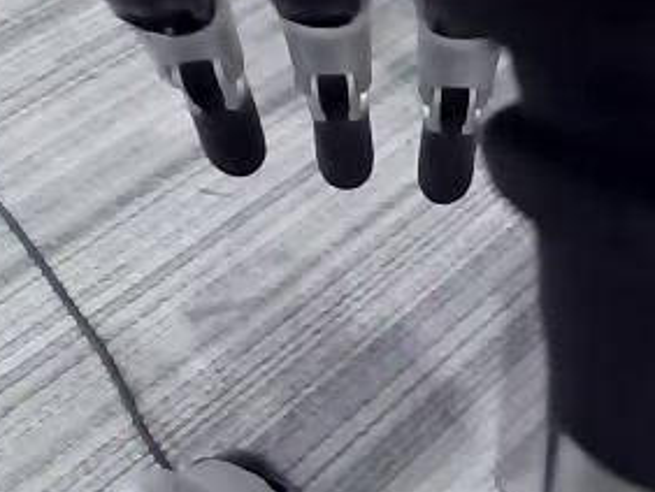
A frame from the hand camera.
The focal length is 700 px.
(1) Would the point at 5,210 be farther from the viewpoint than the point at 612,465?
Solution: yep
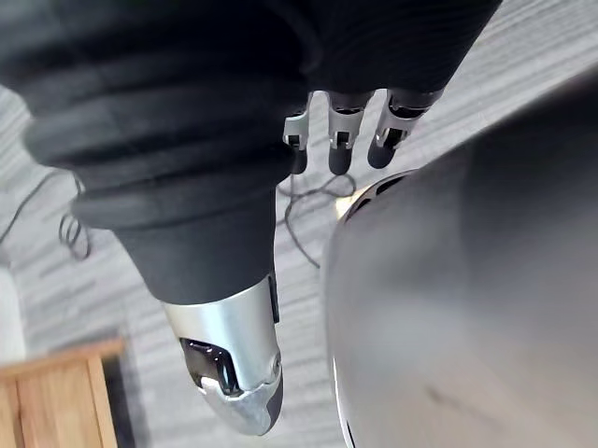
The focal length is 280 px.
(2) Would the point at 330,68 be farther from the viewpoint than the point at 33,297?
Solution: nope
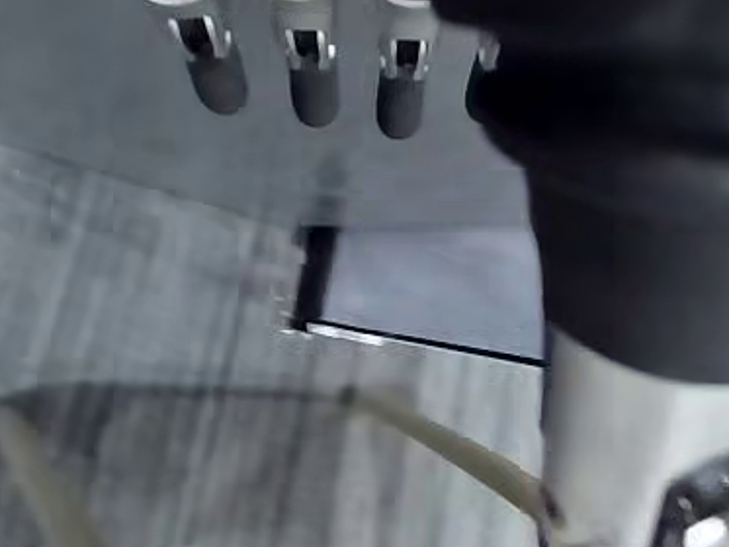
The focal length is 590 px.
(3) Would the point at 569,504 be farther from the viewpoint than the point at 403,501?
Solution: nope
